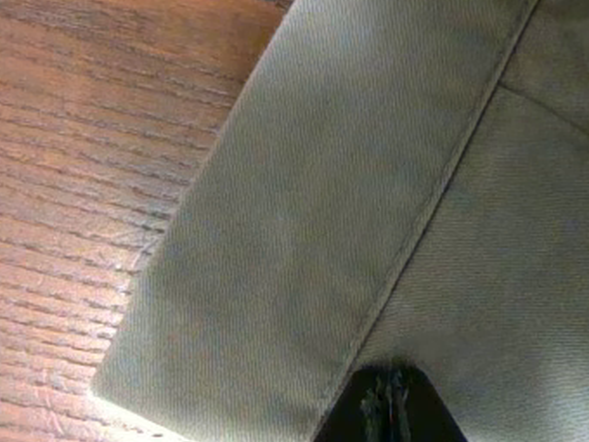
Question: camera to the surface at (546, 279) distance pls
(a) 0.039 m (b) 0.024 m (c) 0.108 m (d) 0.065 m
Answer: (c) 0.108 m

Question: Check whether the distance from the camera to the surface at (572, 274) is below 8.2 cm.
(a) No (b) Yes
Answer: (a) No

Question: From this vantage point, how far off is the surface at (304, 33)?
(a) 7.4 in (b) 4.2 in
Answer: (b) 4.2 in

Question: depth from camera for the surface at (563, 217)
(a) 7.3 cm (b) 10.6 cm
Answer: (b) 10.6 cm

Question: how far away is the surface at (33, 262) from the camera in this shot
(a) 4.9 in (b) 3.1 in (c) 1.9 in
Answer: (a) 4.9 in

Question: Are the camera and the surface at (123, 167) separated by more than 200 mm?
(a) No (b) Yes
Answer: (a) No

